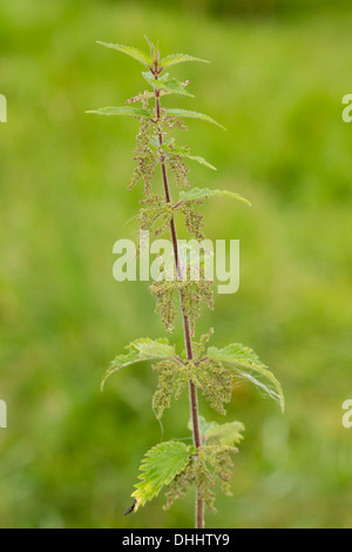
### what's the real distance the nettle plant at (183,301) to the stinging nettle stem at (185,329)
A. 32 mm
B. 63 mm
A.

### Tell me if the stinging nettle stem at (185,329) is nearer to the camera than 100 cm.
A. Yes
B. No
A.

